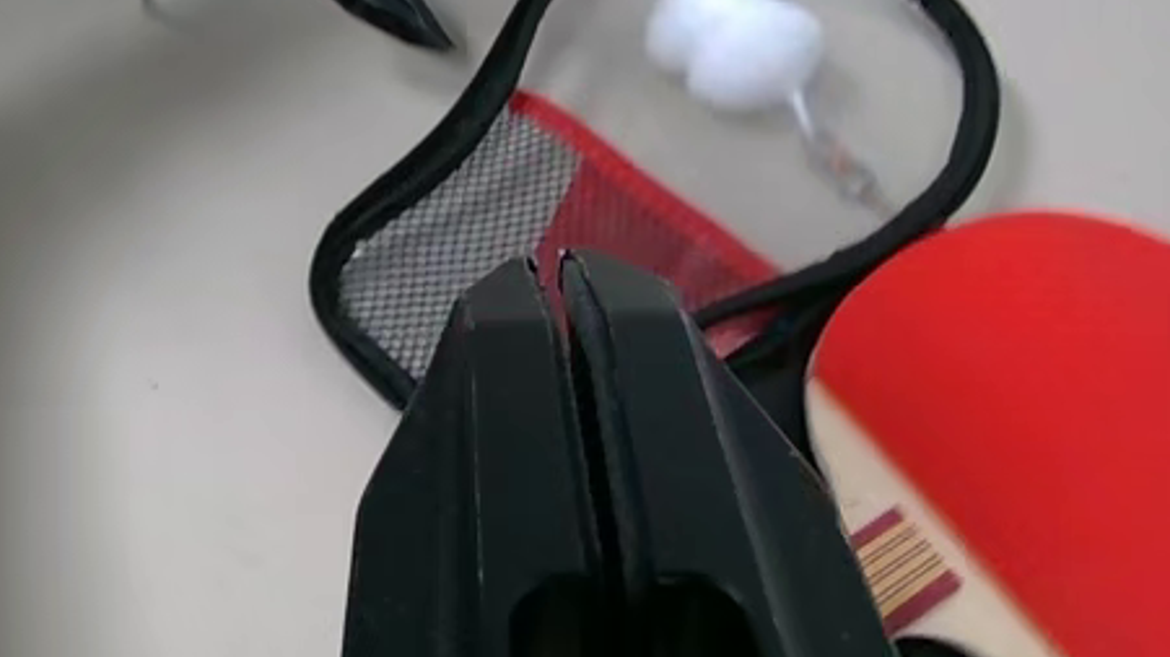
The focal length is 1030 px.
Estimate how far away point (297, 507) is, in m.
0.309
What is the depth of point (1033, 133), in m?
0.387
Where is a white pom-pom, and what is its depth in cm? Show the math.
Location: (758, 58)
Endpoints: (730, 109), (784, 0)
Span in pixels = sqrt((784 - 730)^2 + (109 - 0)^2) = 122 px
Actual span: about 4.7 cm
Depth = focal length * actual span / span in pixels = 1030 * 4.7 / 122 = 39.7 cm
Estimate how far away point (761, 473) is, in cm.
6.7
